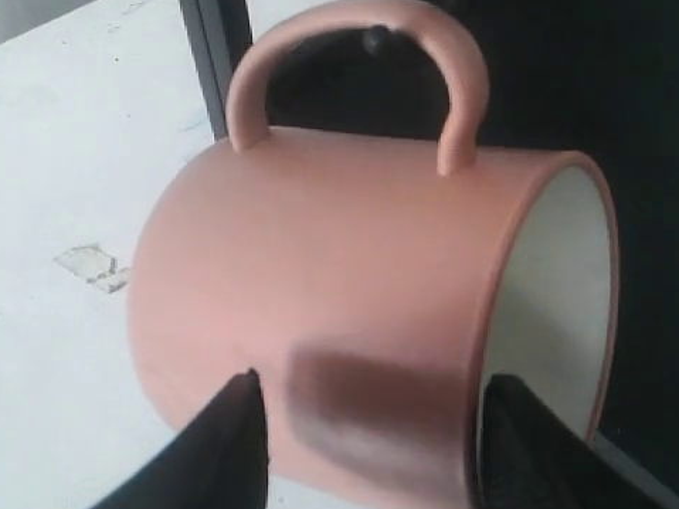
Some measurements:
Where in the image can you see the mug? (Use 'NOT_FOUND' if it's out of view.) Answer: <339, 254>
